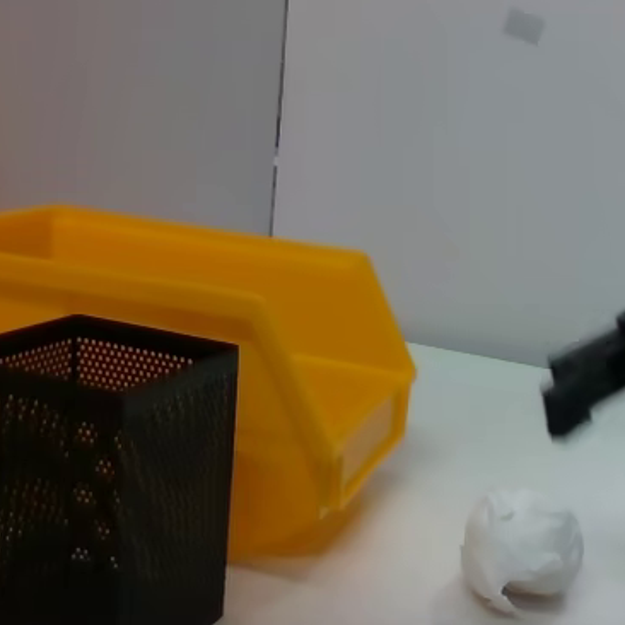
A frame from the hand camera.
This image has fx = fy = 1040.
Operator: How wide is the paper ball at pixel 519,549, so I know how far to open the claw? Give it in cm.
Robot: 5.1 cm
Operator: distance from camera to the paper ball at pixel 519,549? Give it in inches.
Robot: 16.8 in
